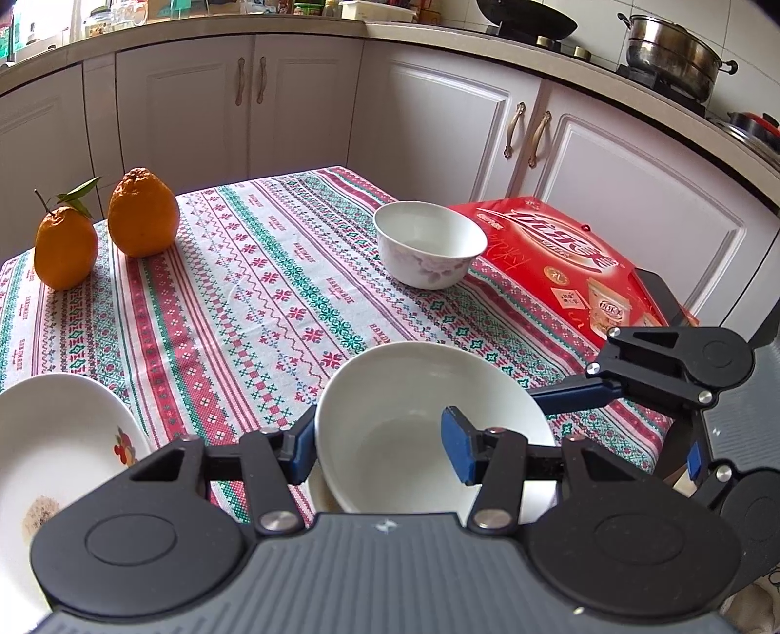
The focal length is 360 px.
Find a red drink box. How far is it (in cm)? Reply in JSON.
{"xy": [551, 254], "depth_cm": 48.9}
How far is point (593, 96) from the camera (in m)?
0.541
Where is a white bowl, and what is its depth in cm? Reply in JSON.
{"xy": [437, 260], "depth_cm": 30.1}
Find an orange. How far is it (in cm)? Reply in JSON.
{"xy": [142, 208], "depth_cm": 27.7}
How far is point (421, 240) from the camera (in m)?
0.383
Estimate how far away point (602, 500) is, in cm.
5.8
